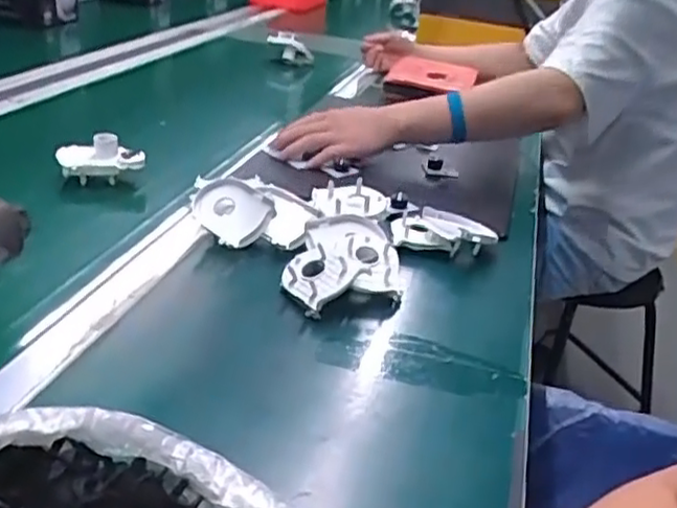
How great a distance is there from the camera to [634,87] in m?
0.98

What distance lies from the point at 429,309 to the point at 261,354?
0.566 ft

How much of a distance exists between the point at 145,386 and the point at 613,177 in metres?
0.84

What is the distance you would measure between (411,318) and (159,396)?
24.0 centimetres

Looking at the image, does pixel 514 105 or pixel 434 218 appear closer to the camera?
pixel 434 218

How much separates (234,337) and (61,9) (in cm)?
121.0

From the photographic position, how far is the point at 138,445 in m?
0.44

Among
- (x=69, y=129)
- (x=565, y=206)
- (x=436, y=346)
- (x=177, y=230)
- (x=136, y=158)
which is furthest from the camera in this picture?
(x=69, y=129)

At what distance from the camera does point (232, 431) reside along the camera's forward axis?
1.658ft

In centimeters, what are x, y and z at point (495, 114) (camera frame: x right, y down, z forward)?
(21.5, -19.1, 96.7)

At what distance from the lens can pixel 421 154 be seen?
0.97 meters

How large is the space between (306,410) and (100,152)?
18.01 inches

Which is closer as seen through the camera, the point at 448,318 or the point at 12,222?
the point at 12,222

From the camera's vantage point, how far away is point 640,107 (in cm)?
100.5

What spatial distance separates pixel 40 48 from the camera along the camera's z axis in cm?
158.4

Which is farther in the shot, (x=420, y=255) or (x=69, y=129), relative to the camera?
(x=69, y=129)

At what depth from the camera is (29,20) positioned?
1.54 metres

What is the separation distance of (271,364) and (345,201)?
26.4 centimetres

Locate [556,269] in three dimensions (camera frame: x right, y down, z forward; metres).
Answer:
(0.385, 0.027, 1.246)

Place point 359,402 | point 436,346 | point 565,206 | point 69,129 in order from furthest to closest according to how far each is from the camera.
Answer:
1. point 69,129
2. point 565,206
3. point 436,346
4. point 359,402

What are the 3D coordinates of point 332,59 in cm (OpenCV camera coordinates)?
(-1.4, -43.7, 158.7)

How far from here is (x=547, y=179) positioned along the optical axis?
120.0cm

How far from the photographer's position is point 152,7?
196.8 centimetres
